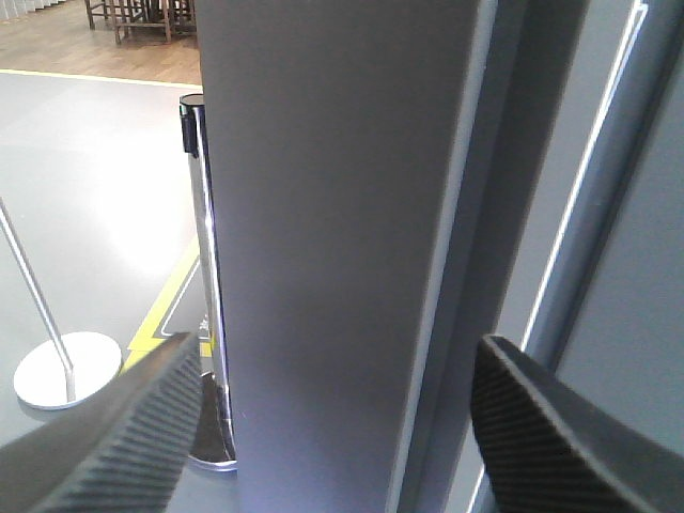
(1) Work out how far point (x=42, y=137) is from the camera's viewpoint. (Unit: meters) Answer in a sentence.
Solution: The depth of point (x=42, y=137) is 2.9 m.
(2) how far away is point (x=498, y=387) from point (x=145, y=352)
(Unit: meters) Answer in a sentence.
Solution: The direct distance between point (x=145, y=352) and point (x=498, y=387) works out to 1.6 m.
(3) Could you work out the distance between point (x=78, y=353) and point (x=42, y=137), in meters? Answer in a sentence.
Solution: distance from point (x=78, y=353) to point (x=42, y=137) is roughly 1.9 m
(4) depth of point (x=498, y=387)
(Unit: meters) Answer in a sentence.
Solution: The range from the camera to point (x=498, y=387) is 0.1 m.
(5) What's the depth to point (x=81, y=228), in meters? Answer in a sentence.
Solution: The depth of point (x=81, y=228) is 2.1 m.
